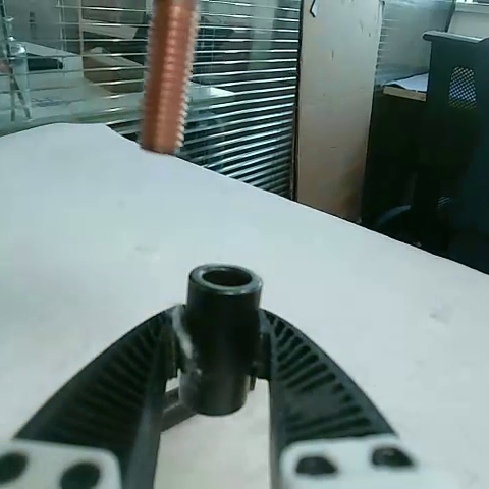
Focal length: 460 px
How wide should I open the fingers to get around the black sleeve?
22 millimeters
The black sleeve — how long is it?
42 millimeters
